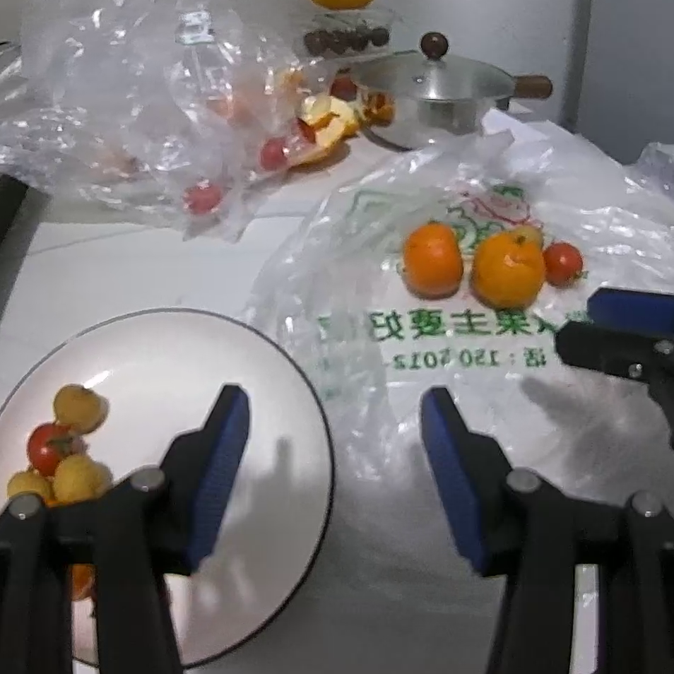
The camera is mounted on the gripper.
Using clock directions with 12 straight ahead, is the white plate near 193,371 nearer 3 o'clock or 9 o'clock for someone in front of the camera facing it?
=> 3 o'clock
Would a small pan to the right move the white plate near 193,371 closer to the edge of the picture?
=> yes
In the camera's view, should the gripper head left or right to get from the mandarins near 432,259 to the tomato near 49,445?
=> left
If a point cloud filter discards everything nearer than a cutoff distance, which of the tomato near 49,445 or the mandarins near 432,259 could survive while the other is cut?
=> the mandarins
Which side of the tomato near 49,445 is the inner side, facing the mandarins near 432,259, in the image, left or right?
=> right
